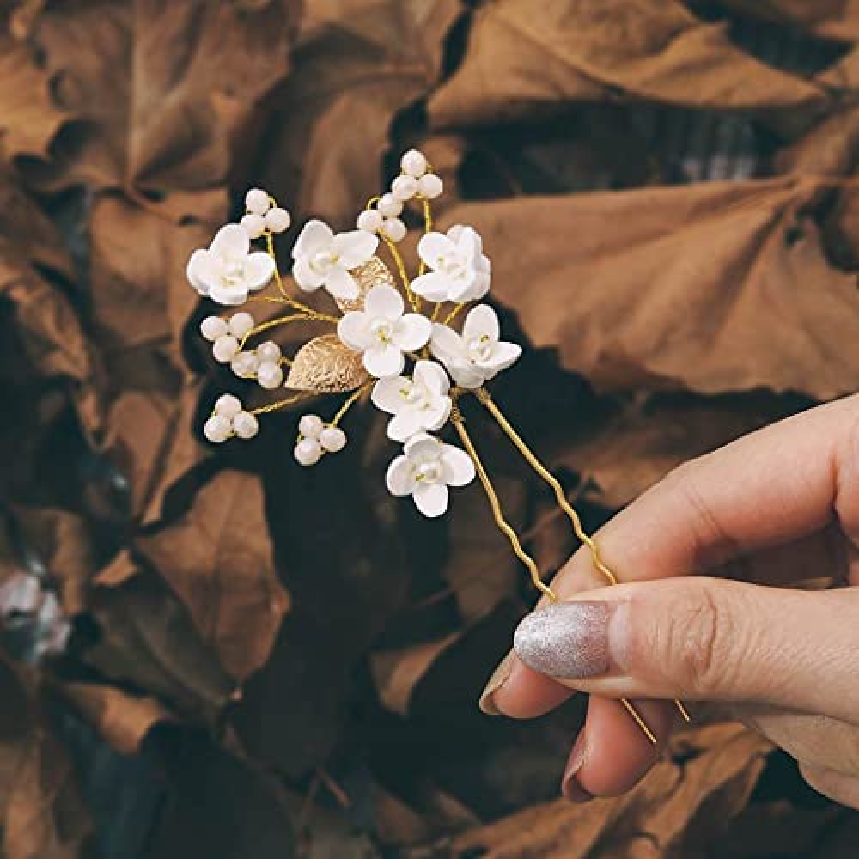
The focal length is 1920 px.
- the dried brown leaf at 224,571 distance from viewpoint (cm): 41.9
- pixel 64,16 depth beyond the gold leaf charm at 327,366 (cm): 17.1
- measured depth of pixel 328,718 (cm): 42.8
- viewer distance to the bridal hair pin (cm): 30.8
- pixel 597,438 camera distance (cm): 42.9
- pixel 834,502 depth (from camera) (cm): 35.3
